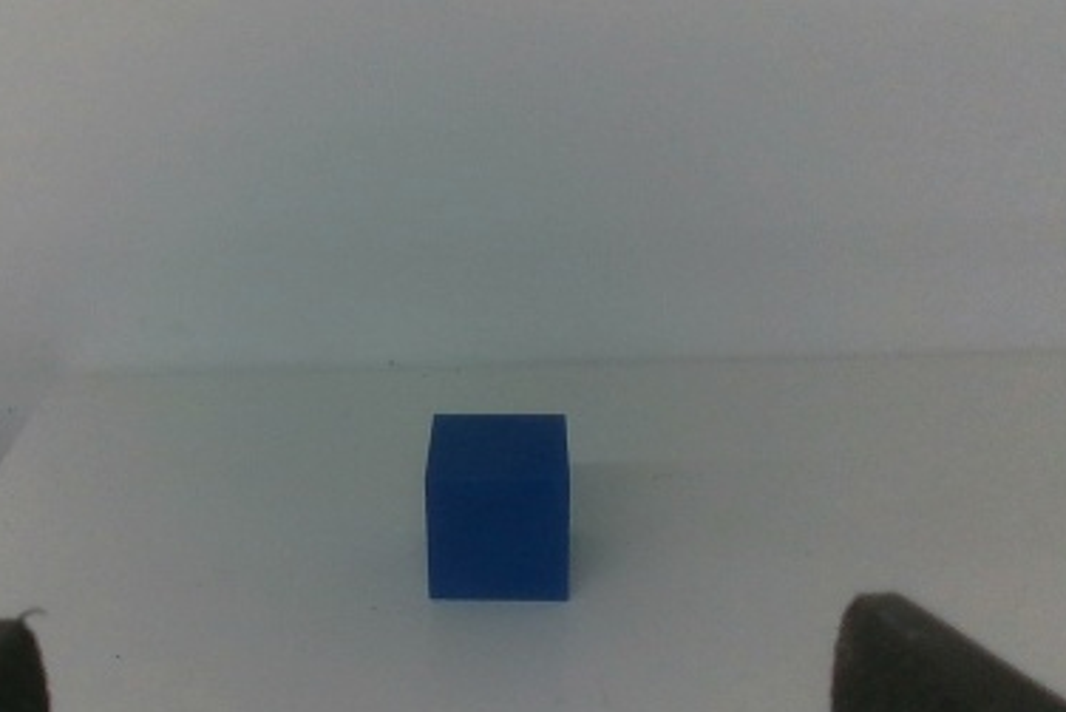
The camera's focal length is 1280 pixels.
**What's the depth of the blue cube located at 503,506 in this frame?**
The camera is 436 millimetres from the blue cube located at 503,506.

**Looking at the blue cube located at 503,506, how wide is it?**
About 48 millimetres across.

